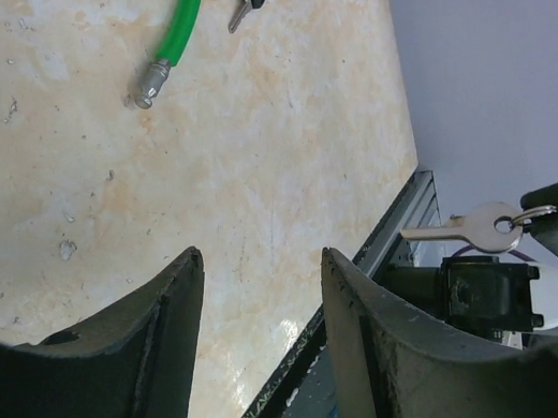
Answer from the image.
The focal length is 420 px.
Operator: Is the small key seen at (478,228) positioned to the left or right of the gripper in this frame?
Robot: right
